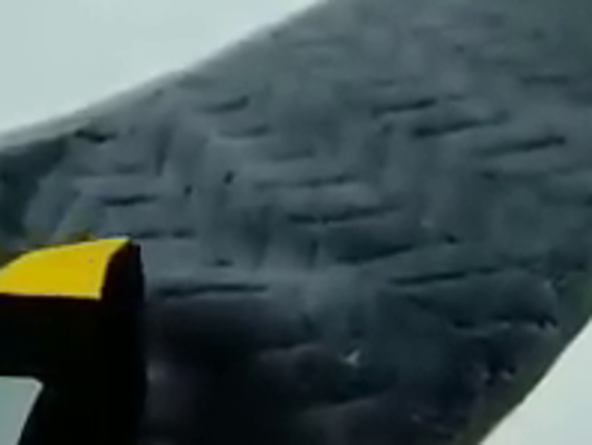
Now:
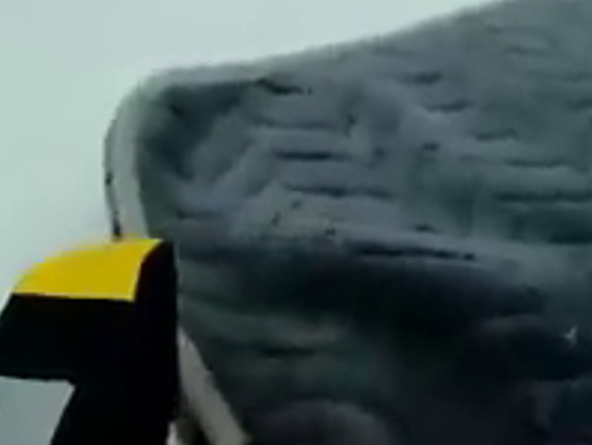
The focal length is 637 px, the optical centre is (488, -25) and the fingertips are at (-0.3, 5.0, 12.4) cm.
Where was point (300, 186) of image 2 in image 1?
[119, 233]
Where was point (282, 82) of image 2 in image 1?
[100, 129]
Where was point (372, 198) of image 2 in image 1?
[178, 237]
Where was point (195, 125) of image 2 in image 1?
[21, 187]
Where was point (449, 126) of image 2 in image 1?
[251, 152]
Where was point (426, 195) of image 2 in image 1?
[225, 228]
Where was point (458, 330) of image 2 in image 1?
[243, 363]
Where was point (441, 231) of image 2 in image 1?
[236, 263]
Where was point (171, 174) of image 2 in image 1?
[9, 236]
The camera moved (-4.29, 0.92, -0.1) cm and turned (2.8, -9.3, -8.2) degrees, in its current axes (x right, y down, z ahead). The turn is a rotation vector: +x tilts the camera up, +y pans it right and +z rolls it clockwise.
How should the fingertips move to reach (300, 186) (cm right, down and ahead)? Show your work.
Match in image 1: (119, 233)
Lens distortion: too large to triangulate
Depth by eye ~ 17.5 cm
Right of the camera ~ -5.6 cm
Down from the camera ~ 6.3 cm
From the fingertips = (right, down, depth) - fingertips = (-5.6, 6.3, 17.5) - (-0.3, 5.0, 12.4) = (-5.3, 1.3, 5.1) cm
Would the fingertips close on that exact spot? no
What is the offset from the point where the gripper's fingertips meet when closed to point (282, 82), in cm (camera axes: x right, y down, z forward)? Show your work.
Match in image 1: (100, 129)
Lens distortion: too large to triangulate
Depth by eye ~ 21.8 cm
Right of the camera ~ -7.4 cm
Down from the camera ~ 3.8 cm
From the fingertips = (right, down, depth) - fingertips = (-7.4, 3.8, 21.8) - (-0.3, 5.0, 12.4) = (-7.1, -1.2, 9.4) cm
Would the fingertips close on that exact spot? no
